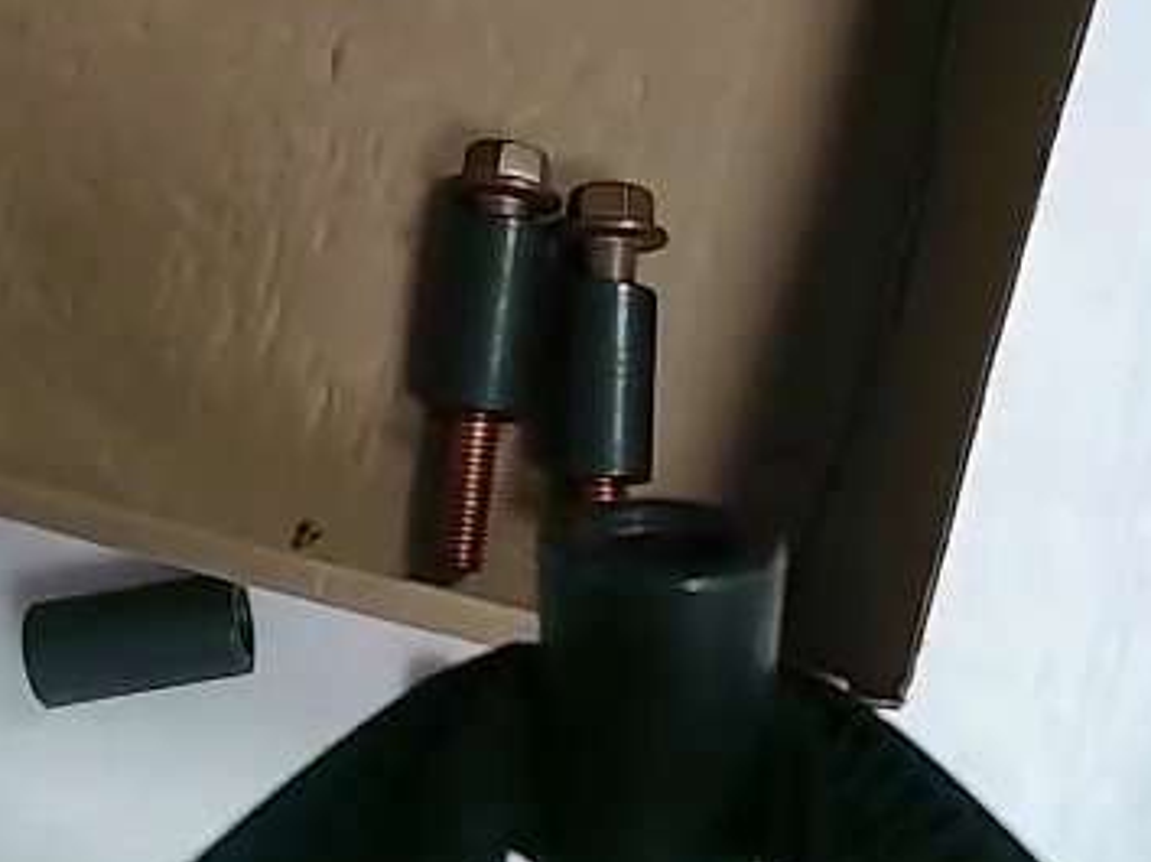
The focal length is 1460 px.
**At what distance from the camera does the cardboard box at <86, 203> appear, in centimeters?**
25.8

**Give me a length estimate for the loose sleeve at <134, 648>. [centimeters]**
3.6

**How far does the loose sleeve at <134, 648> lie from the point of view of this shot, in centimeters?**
23.7

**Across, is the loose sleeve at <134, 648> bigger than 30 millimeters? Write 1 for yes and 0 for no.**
0

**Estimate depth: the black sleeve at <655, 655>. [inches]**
4.8

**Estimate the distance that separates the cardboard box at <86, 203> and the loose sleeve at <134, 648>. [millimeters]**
81

